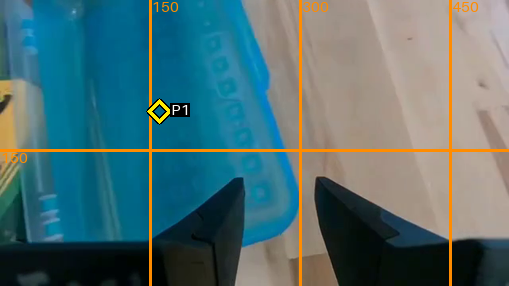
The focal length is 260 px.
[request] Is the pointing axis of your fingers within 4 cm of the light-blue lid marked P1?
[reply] no
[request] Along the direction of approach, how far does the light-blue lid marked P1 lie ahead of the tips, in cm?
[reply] approximately 8.2 cm
